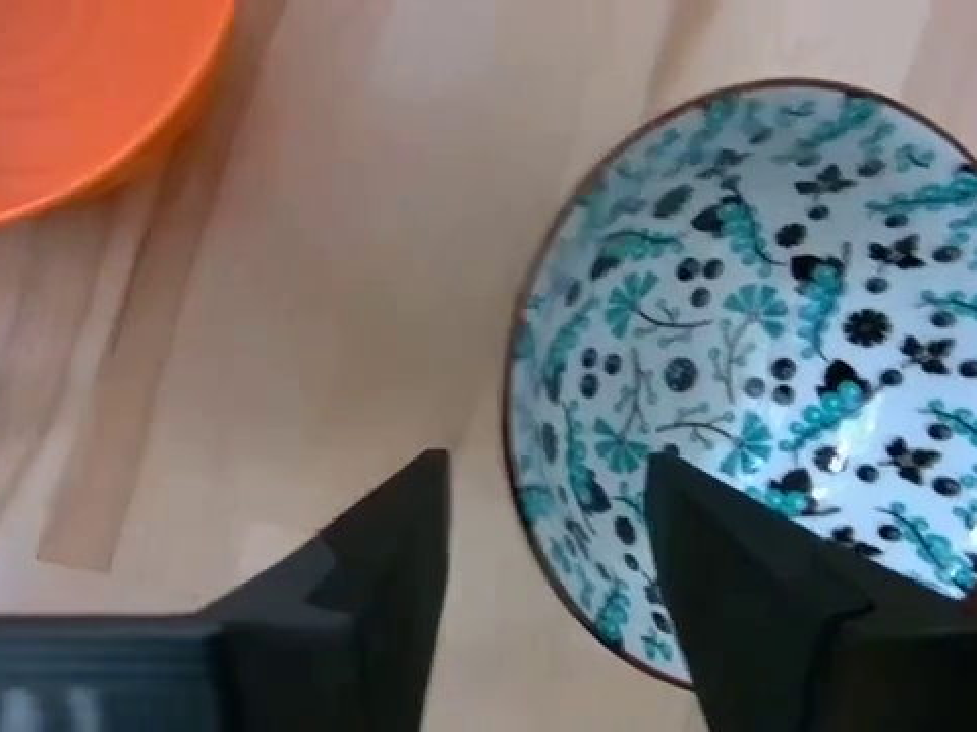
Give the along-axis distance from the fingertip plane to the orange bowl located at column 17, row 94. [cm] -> Looking down the gripper's axis, the fingertips are behind the orange bowl by 5.2 cm.
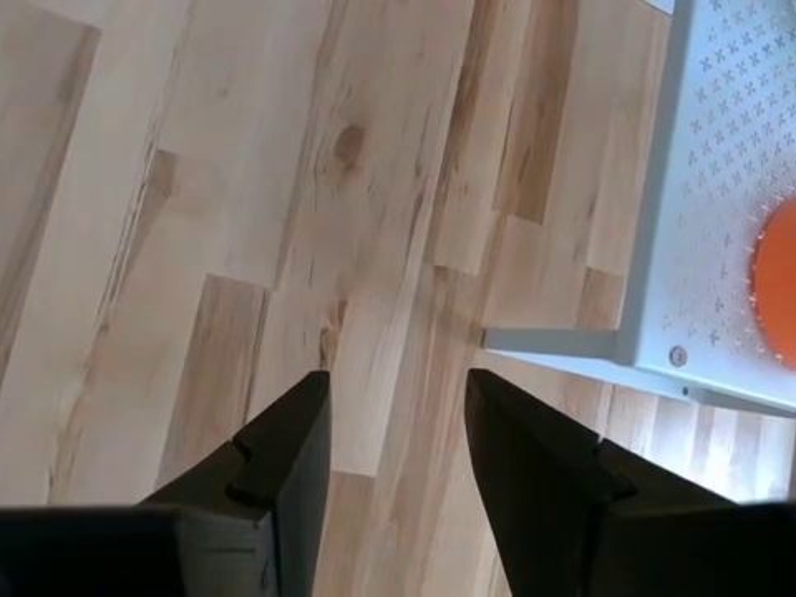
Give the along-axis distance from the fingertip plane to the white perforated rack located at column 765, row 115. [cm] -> Looking down the gripper's axis, the fingertips are behind the white perforated rack by 19.2 cm.
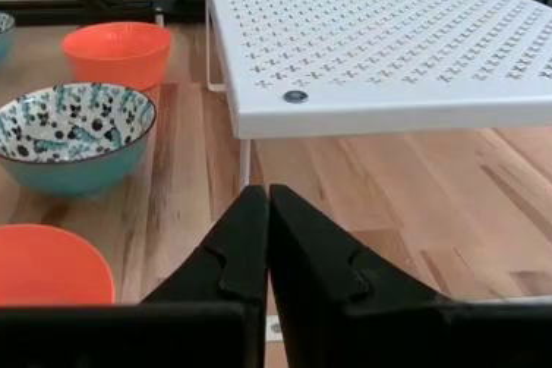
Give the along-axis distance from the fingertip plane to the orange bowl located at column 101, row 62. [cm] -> Looking down the gripper's axis, the fingertips are behind the orange bowl located at column 101, row 62 by 36.5 cm.
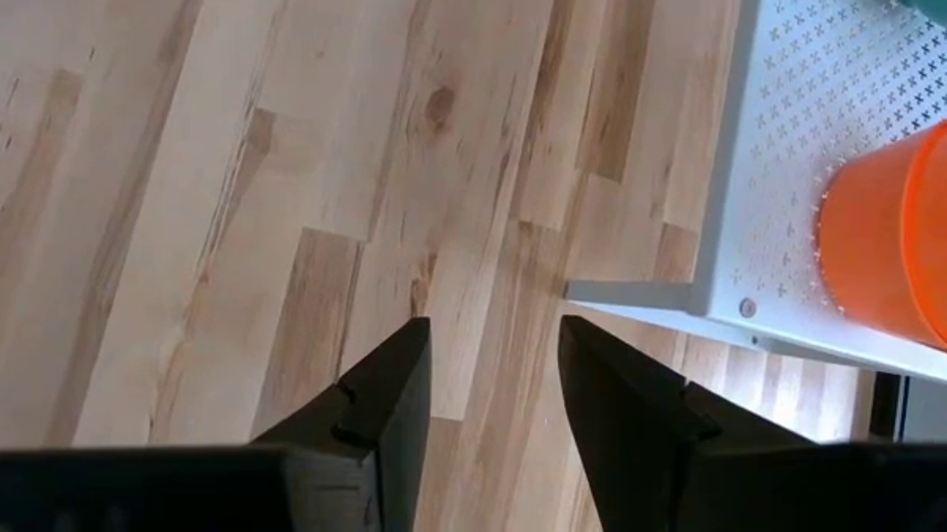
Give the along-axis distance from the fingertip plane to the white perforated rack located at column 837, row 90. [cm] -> Looking down the gripper's axis, the fingertips are behind the white perforated rack by 19.5 cm.
